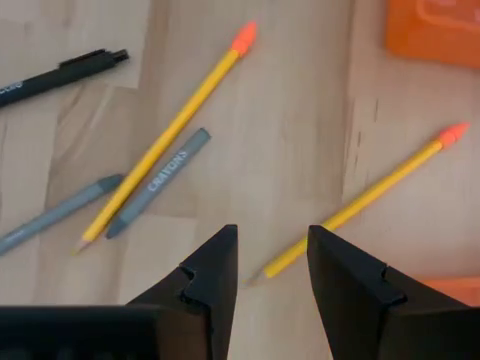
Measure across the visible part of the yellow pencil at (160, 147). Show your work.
True span ≈ 18.2 cm
Opposite edges: (79, 251), (256, 25)
Apparent span = √((256 - 79)² + (251 - 25)²) = 287 px
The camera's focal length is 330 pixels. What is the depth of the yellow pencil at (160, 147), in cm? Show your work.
Distance = focal length × true span / apparent span = 330 × 18.2 / 287 = 20.9 cm
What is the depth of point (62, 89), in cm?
20.2
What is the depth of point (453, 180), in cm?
22.5
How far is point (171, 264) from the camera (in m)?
0.200
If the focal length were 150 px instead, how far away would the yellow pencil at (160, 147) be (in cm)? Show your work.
Distance = focal length × true span / apparent span = 150 × 18.2 / 287 = 9.5 cm
